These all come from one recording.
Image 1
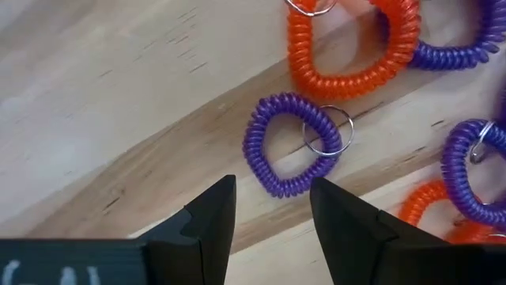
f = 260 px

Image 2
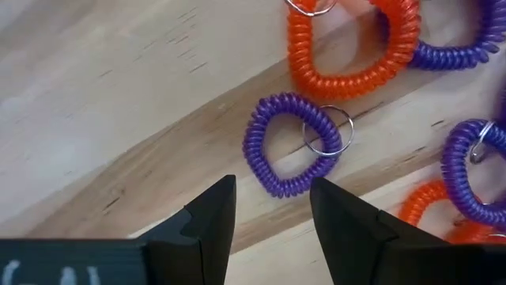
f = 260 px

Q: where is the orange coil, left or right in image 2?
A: right
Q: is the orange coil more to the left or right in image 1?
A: right
